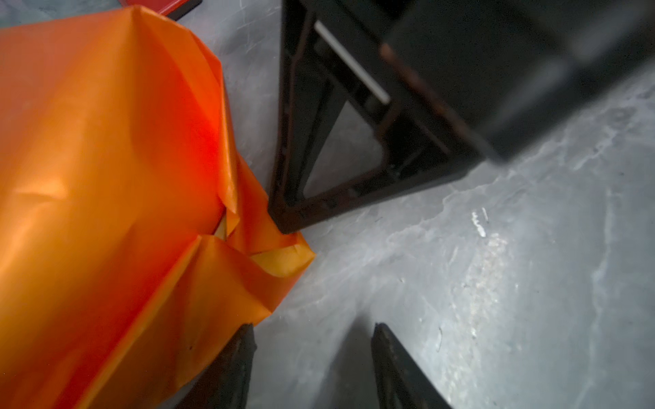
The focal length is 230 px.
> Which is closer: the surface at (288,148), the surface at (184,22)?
The surface at (288,148), it seems.
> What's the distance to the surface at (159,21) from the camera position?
8.4 centimetres or so.
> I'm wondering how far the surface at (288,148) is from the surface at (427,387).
Roughly 8.0 centimetres.
